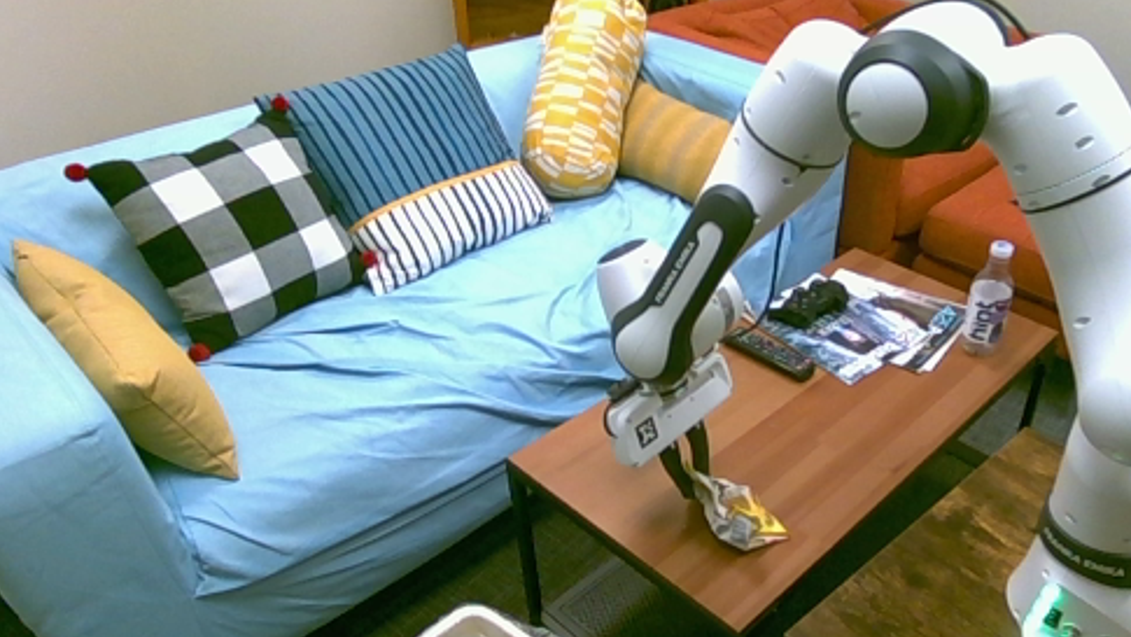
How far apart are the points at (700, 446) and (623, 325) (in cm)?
28.5
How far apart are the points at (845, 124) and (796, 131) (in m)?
0.046
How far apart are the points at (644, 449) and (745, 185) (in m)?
0.388
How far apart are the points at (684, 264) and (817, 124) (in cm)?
19.2
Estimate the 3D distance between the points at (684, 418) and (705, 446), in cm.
6.5
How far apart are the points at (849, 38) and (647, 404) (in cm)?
50.2
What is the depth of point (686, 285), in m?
0.945
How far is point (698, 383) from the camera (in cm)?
120.3
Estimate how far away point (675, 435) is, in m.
1.177
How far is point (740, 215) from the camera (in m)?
0.894
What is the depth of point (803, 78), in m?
0.836
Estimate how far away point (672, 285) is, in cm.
95.0
